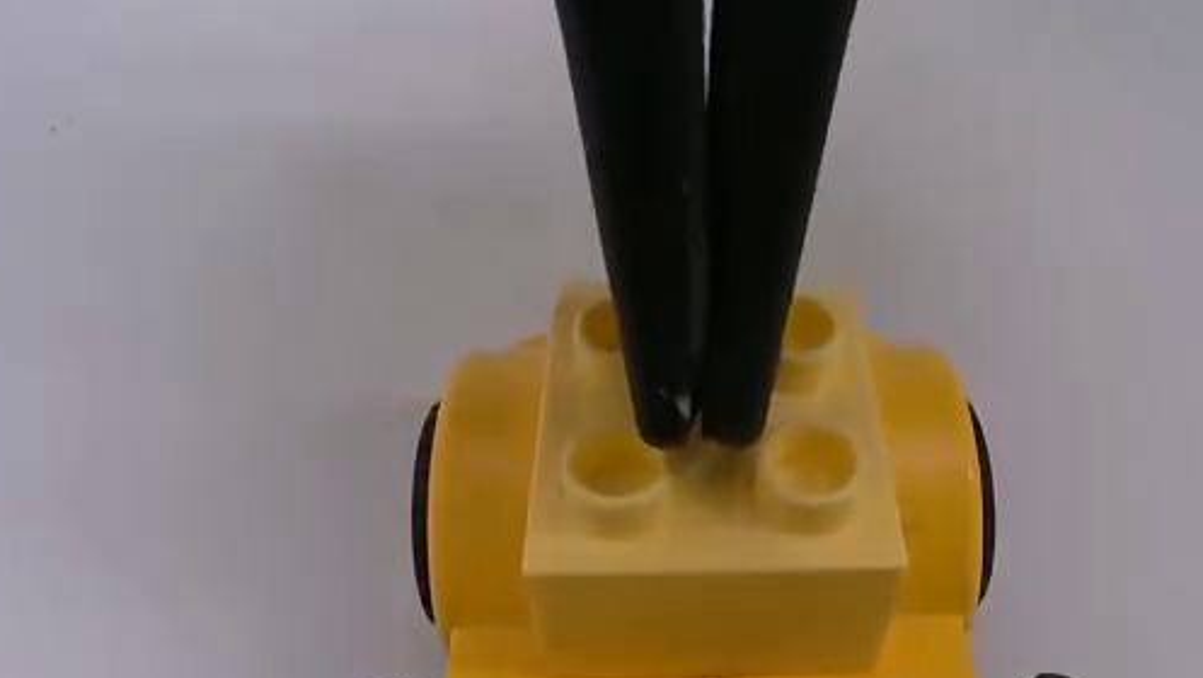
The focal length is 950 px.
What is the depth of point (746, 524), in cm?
7.9
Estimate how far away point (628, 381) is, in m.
0.08
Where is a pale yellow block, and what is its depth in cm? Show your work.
Pixel: (715, 587)
Edge pixels: (533, 487), (894, 487)
Apparent size = 894 - 533 = 361 px
True size ≈ 3.1 cm
Distance from the camera = focal length × true size / apparent size = 950 × 3.1 / 361 = 8.2 cm
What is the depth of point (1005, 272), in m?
0.16
